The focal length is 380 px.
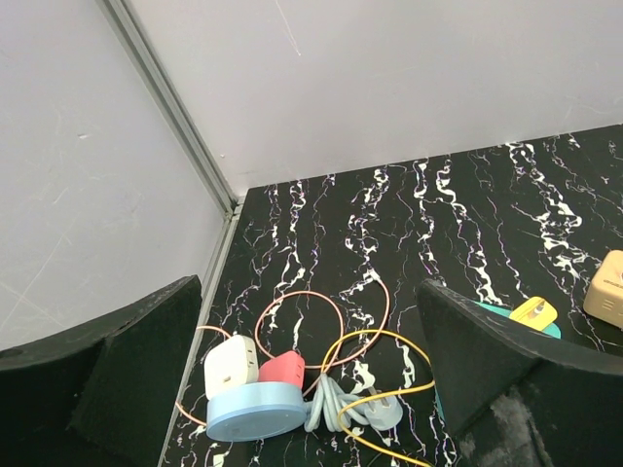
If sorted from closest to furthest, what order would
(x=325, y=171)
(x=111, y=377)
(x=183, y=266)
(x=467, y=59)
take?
(x=111, y=377) < (x=467, y=59) < (x=183, y=266) < (x=325, y=171)

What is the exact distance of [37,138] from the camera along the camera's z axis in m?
0.415

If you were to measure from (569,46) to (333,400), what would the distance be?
1.932 feet

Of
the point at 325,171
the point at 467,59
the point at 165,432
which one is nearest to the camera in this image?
the point at 165,432

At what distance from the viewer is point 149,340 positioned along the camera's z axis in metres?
0.104

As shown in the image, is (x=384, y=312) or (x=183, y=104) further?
(x=183, y=104)

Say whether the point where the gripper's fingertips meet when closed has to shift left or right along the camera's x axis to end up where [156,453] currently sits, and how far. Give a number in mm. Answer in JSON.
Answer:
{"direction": "left", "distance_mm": 44}

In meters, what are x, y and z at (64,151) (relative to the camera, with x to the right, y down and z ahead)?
(-0.294, -0.102, 0.445)

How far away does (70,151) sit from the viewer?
0.454 m

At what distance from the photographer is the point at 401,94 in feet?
2.029

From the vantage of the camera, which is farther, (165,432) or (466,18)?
(466,18)

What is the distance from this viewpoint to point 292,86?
2.040 ft

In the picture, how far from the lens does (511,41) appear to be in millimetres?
547

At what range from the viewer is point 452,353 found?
0.113 m

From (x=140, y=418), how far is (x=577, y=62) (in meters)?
0.709

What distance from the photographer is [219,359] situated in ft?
1.320

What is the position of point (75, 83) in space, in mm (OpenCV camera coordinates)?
(-299, -194, 472)

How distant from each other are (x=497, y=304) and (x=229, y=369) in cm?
32.4

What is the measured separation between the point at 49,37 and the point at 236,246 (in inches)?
15.08

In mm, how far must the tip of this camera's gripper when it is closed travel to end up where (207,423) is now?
289

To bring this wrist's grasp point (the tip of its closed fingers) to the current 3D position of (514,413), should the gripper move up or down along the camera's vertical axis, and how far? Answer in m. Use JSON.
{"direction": "down", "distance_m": 0.018}

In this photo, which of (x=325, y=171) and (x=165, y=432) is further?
(x=325, y=171)

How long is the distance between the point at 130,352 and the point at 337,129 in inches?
24.69

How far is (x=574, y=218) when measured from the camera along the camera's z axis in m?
0.515

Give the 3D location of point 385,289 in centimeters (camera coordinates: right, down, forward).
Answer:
(10.0, 7.1, 51.8)

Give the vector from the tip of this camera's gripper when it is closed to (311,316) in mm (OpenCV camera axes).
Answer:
(-1, 90, 374)

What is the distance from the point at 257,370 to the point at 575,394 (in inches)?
13.92
